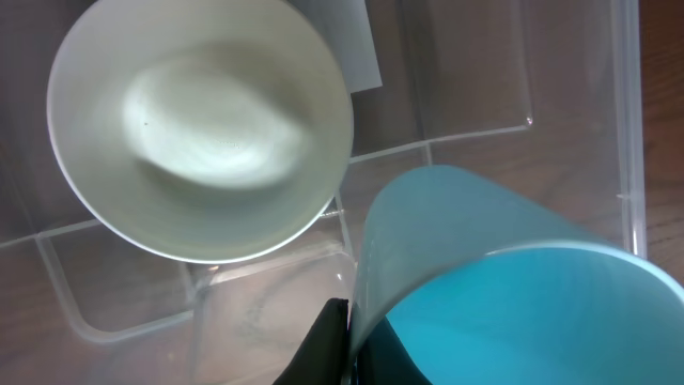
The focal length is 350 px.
please estimate depth for point 354,45
Report lengths in millimetres. Roughly is fine.
Answer: 216 millimeters
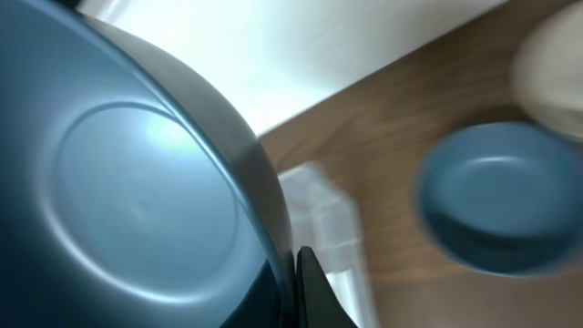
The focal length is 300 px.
please estimate depth for point 44,30
Report lengths in millimetres. Roughly is fine.
Answer: 100 millimeters
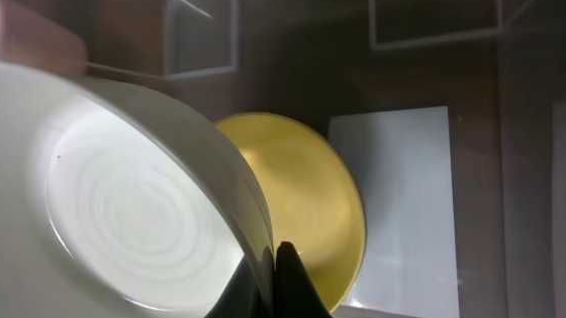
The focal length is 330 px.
please estimate depth for point 154,55
Report lengths in millimetres. Roughly is fine.
Answer: 283 millimeters
